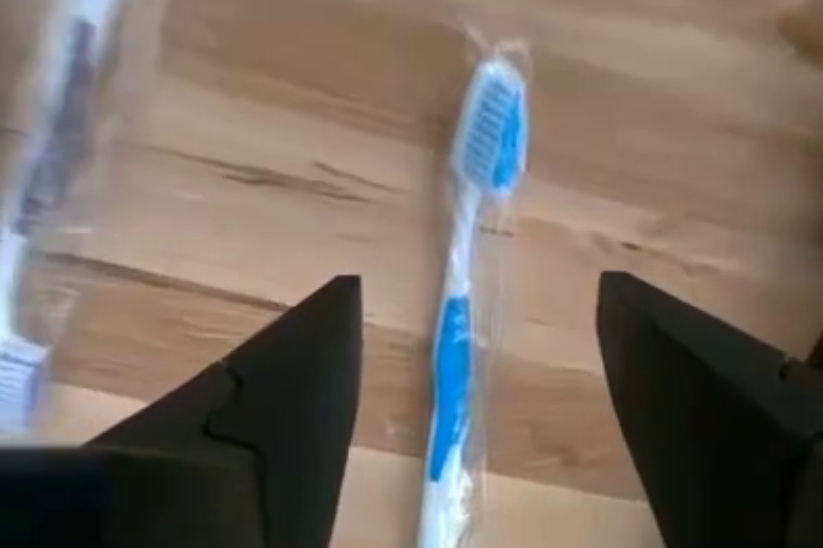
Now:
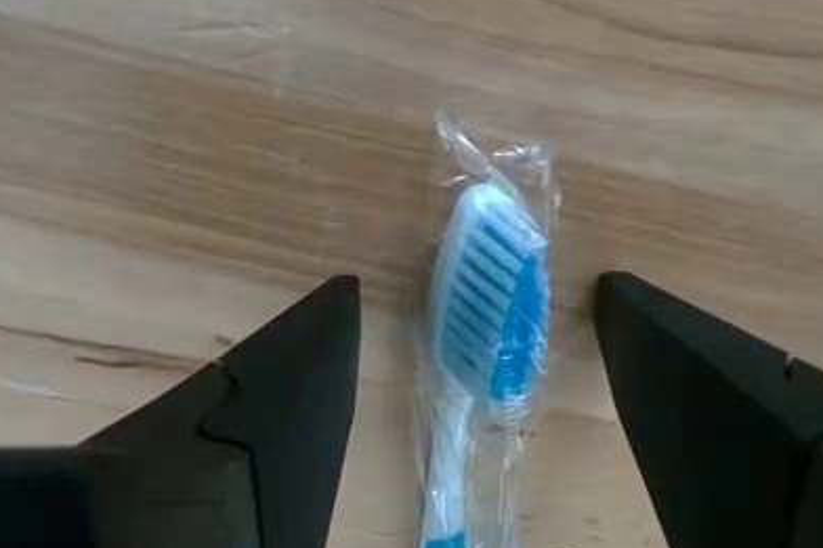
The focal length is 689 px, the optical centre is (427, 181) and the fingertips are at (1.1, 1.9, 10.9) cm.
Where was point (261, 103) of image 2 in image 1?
[357, 13]
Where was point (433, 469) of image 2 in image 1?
[453, 240]
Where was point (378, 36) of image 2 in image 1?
out of view
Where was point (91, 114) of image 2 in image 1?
[253, 17]
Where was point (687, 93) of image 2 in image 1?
[609, 12]
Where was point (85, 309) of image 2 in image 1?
[235, 143]
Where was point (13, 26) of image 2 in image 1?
out of view
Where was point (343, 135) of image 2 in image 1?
[406, 32]
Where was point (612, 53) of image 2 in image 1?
out of view
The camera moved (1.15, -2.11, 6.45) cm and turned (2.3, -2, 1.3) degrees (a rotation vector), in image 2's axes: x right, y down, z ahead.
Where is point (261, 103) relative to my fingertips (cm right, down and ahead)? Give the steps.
Same point in image 1: (357, 13)
Lens distortion: small
With the camera's turn undone = (357, 13) rotated by (-2.3, 2, -1.3) degrees = (378, 44)
Disparity in x = 378 - 261 = 117 px
Pixels from centre = 378 - 427 = -49 px
Depth = (focal length * move right - pixels from centre * move ahead) / disparity = (689 * 1.15 - (-49) * 6.45) / 117 = (792.35 - (-316.05)) / 117 = 1108.4 / 117 = 9.5 cm
Right of the camera = (x - centre x) * depth / focal length = (261 - 427) * 9.5 / 689 = -2.3 cm
Down from the camera = (y - centre y) * depth / focal length = (103 - 181) * 9.5 / 689 = -1.1 cm
From the fingertips = (right, down, depth) - fingertips = (-2.3, -1.1, 9.5) - (1.1, 1.9, 10.9) = (-3.4, -3.0, -1.4) cm
Between the fingers? no
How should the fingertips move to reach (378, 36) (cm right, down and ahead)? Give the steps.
Same point in image 1: out of view, so can't triangulate
Depth by eye ~ 9.0 cm
Right of the camera = (x - centre x) * depth / focal length = (378 - 427) * 9.0 / 689 = -0.6 cm
Down from the camera = (y - centre y) * depth / focal length = (36 - 181) * 9.0 / 689 = -1.9 cm
From the fingertips = (right, down, depth) - fingertips = (-0.6, -1.9, 9.0) - (1.1, 1.9, 10.9) = (-1.7, -3.8, -1.9) cm
Between the fingers? no
